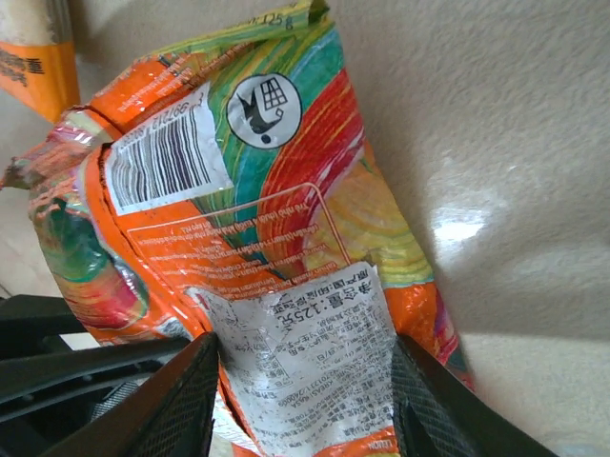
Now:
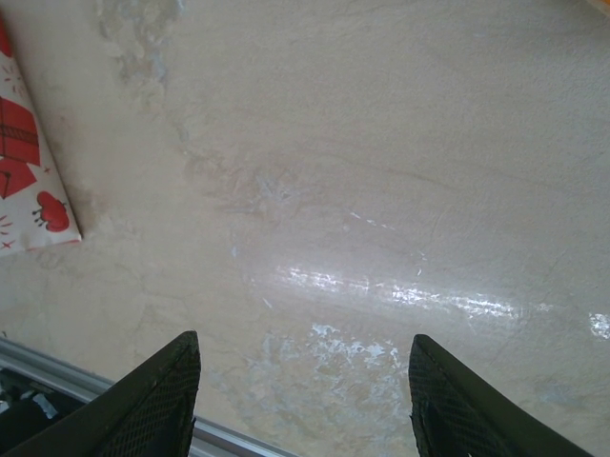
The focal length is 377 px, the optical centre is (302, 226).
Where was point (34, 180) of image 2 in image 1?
out of view
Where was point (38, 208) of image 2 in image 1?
out of view
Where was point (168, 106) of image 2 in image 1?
out of view
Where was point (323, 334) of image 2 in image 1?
hidden
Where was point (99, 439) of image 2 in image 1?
on the gripper
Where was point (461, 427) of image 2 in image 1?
on the gripper
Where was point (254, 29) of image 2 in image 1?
out of view
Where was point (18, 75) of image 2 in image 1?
out of view
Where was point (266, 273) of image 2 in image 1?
hidden
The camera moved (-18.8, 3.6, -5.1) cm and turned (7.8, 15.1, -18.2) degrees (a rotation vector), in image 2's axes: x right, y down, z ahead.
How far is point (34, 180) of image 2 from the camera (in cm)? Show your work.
In image 1: out of view, so can't triangulate
Estimated depth: about 29.8 cm
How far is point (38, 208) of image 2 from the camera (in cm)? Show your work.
In image 1: out of view, so can't triangulate
Estimated depth: about 30.0 cm
